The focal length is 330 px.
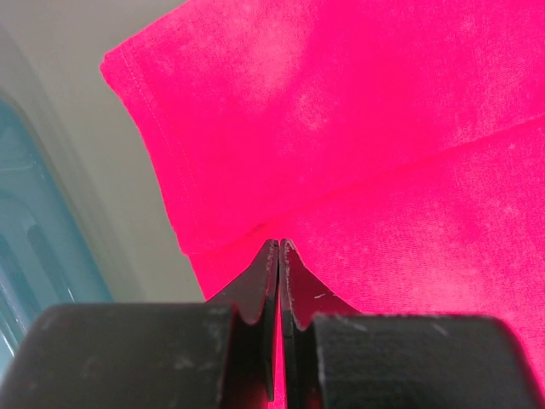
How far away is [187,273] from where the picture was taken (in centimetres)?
21.2

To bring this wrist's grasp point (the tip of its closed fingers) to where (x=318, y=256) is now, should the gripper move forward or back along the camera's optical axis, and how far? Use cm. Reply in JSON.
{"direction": "forward", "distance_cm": 2.9}

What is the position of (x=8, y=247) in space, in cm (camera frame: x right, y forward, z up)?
(-22.0, 27.0, -3.5)

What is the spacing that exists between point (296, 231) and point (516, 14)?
0.428ft

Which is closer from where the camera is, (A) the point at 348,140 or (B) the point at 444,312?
(B) the point at 444,312

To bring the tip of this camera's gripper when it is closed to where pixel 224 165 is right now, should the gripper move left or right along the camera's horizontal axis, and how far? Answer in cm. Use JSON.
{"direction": "left", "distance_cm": 3.0}

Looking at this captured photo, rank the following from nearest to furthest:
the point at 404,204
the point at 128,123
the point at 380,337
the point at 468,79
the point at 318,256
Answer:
1. the point at 380,337
2. the point at 468,79
3. the point at 404,204
4. the point at 318,256
5. the point at 128,123

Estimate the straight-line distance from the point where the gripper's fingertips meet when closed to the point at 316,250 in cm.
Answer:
3.6

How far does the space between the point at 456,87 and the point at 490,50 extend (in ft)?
0.06

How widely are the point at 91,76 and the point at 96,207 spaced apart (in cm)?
8.5

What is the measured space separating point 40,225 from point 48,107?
0.296ft

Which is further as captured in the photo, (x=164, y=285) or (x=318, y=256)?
(x=164, y=285)

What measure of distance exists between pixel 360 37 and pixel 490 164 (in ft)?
0.26

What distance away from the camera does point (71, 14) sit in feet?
0.65

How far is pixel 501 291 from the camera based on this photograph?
15.1cm

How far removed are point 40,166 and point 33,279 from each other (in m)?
0.10

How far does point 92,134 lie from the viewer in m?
0.21

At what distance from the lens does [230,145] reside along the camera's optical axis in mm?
180

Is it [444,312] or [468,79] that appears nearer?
[444,312]

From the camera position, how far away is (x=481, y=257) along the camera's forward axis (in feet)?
0.50

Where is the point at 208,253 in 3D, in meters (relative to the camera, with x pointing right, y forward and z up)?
(-0.042, 0.202, -0.029)

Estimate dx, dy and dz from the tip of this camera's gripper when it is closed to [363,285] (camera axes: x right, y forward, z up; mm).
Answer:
(44, 25, -23)

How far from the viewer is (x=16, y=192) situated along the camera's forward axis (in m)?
0.25

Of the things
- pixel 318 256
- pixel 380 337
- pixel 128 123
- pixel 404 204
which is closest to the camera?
pixel 380 337

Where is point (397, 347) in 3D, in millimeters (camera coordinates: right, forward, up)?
(11, 31, -14)

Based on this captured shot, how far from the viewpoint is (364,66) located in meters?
0.15

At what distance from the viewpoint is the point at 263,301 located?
3.14 inches
